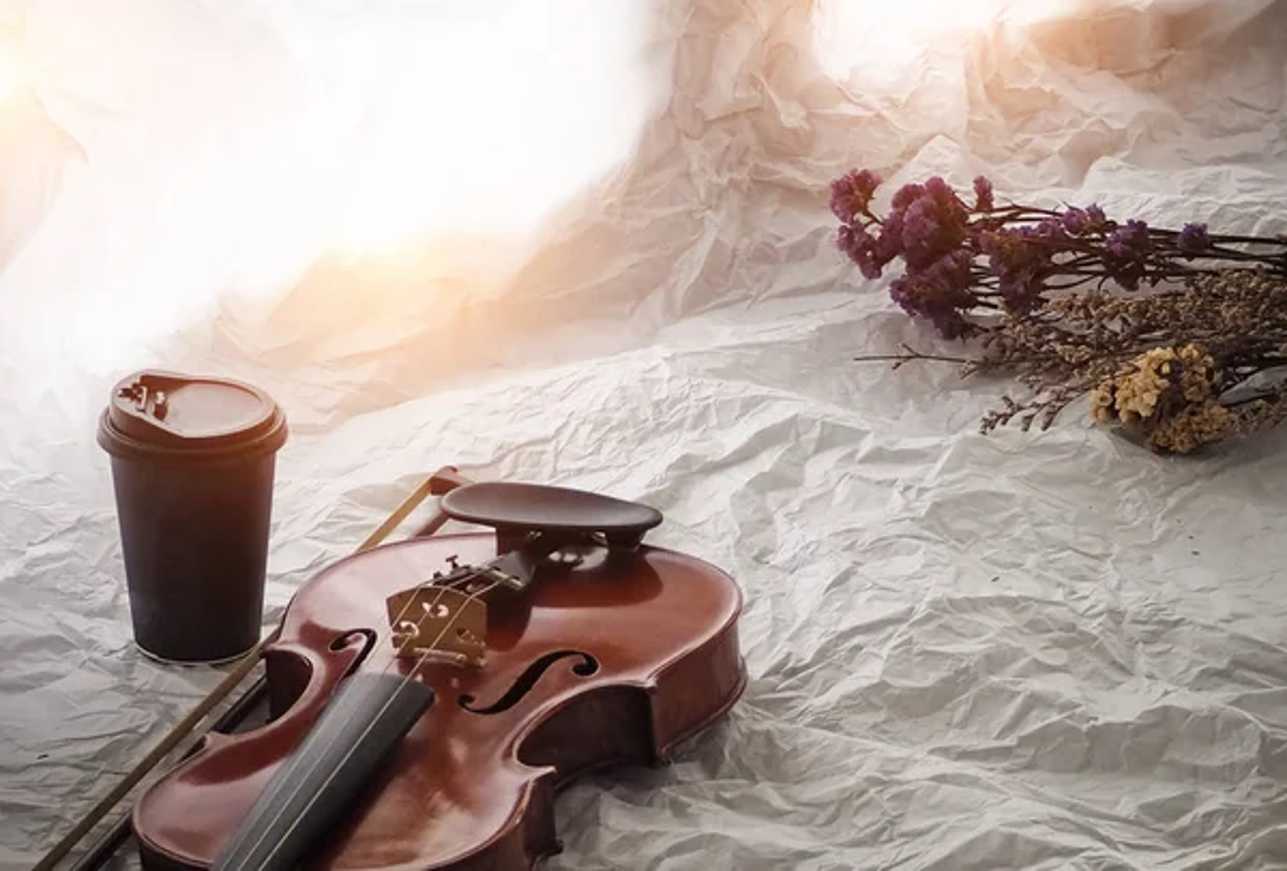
1. What's the physical length of the yellow dried flower near (1165, 400)?
3.1 inches
2. The disposable coffee cup near (194, 509) and the yellow dried flower near (1165, 400): which of them is farther from the lens?
the yellow dried flower
3. Please estimate the real-world length of the coffee cup lid near (189, 412), taking its longest visible dimension.
3.1 inches
